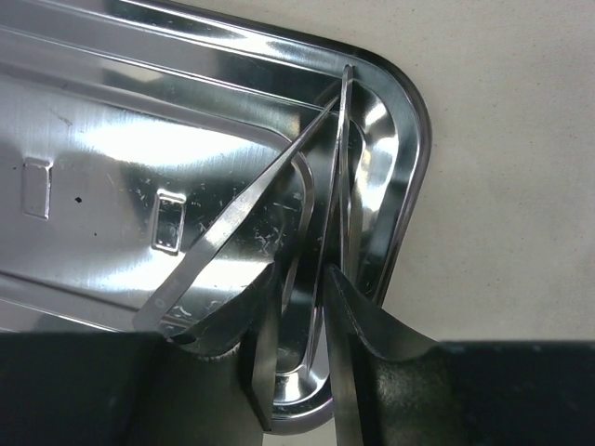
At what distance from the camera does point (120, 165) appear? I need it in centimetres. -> Roughly 15 centimetres from the viewpoint.
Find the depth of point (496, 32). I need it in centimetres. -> Around 12 centimetres.
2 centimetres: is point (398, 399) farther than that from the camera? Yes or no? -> Yes
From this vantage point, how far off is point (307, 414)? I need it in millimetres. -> Close to 166 millimetres.
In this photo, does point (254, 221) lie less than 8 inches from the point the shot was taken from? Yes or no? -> Yes
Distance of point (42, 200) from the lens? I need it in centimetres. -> 15 centimetres.
